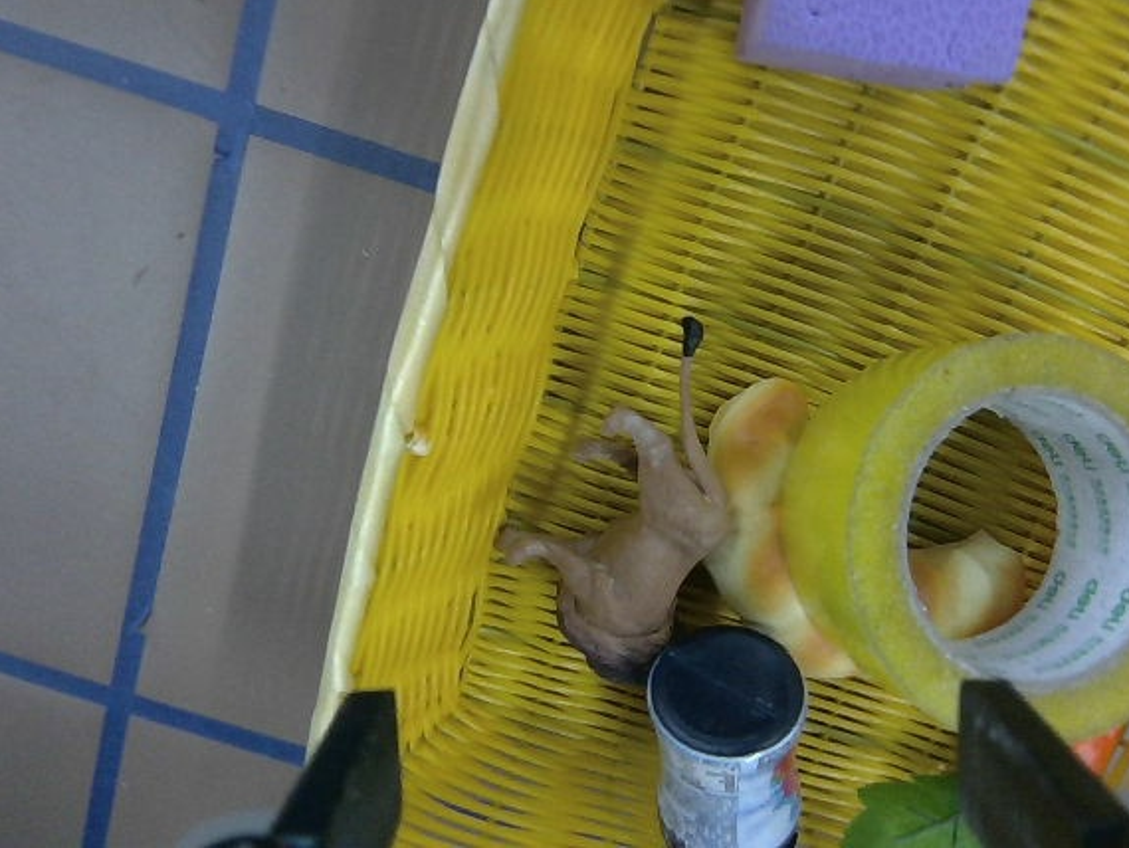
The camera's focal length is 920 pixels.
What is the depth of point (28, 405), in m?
0.335
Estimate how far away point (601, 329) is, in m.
0.308
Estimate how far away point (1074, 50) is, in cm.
27.6
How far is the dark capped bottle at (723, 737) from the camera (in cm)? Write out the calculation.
True size ≈ 4.1 cm
Edge pixels: (658, 737), (799, 737)
Apparent size = 799 − 658 = 141 px
Distance = focal length × true size / apparent size = 920 × 4.1 / 141 = 26.8 cm
